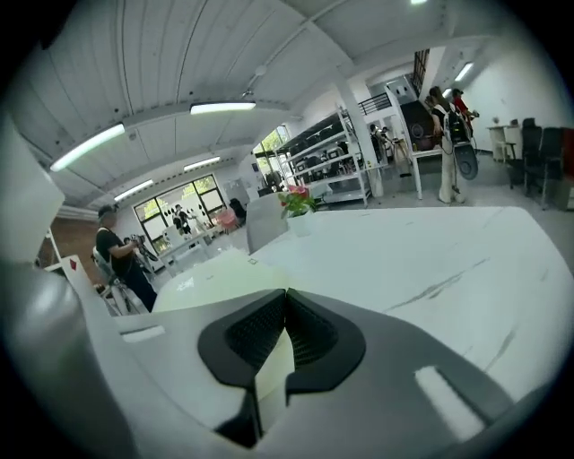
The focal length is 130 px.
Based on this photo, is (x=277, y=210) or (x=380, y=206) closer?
(x=277, y=210)

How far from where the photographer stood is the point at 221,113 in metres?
2.27

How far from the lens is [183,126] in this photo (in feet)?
6.69

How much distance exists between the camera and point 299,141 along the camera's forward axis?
123.62 inches

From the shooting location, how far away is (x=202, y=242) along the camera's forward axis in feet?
4.88

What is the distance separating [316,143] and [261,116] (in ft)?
6.07

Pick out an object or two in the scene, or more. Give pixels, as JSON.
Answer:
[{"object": "folder", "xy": [215, 278]}]

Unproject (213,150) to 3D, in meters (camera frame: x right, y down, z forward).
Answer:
(-2.256, -2.252, 3.529)

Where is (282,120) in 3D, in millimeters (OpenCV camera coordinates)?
(-121, -2958, 3321)

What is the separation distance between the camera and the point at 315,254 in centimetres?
30.5

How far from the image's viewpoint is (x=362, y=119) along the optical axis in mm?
2136

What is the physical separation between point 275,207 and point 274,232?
0.13 meters

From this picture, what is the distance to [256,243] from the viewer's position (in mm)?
838

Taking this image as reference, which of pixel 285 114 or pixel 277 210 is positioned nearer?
pixel 277 210

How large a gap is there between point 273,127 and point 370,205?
11.558ft

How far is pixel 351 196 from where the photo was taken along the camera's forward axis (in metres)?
2.65

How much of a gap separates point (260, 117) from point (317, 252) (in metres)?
4.18
